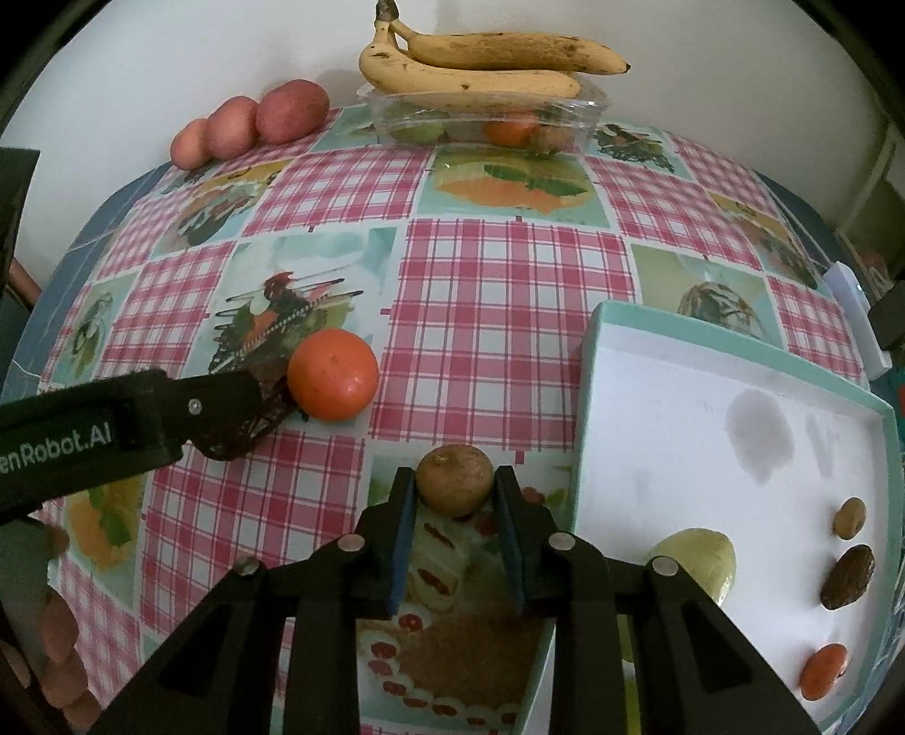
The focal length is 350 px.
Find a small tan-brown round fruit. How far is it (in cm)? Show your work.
Location: (455, 480)
Endpoints: (418, 464), (488, 494)
Size in the image = sqrt((488 - 418)**2 + (494 - 464)**2) = 76 px
True size ~ 2.4 cm
Distance from the camera = focal length * true size / size in the image = 350 * 2.4 / 76 = 11.1 cm
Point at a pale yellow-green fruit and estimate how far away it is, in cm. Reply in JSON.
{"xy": [698, 562], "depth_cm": 7.7}
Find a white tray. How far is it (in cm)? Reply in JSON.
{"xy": [588, 362], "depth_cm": 11.9}
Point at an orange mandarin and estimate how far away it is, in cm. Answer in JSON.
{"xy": [333, 374], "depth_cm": 11.9}
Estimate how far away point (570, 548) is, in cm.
7.1
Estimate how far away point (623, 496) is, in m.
0.120
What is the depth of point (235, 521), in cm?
12.3
